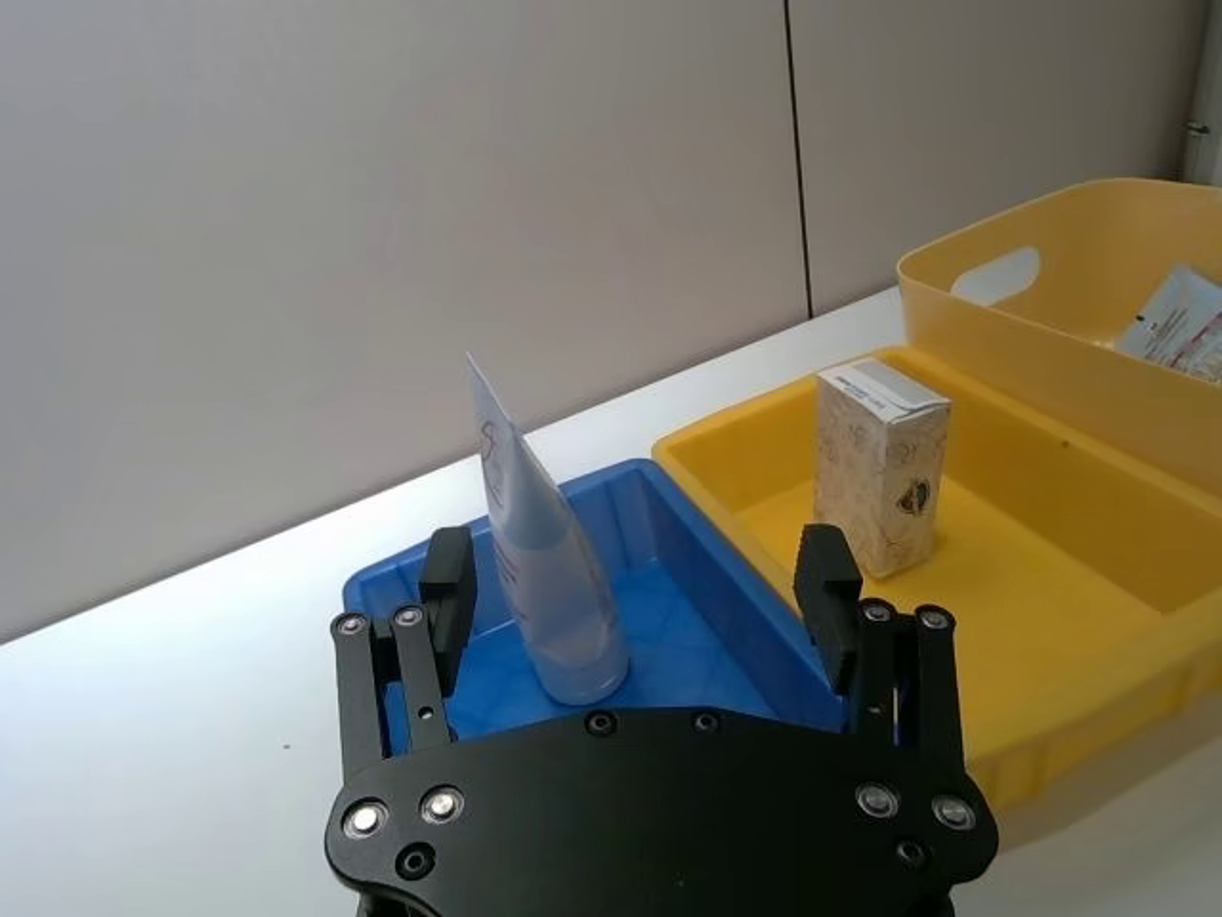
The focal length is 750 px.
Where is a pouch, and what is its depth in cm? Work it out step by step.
Pixel: (545, 585)
Opposite edges: (496, 544), (573, 513)
Size in pixels = √((573 − 496)² + (544 − 513)²) = 83 px
True size ≈ 3.1 cm
Depth = focal length × true size ÷ size in pixels = 750 × 3.1 ÷ 83 = 28.0 cm
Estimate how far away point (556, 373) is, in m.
0.574
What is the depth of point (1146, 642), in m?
0.251
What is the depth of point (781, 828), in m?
0.105
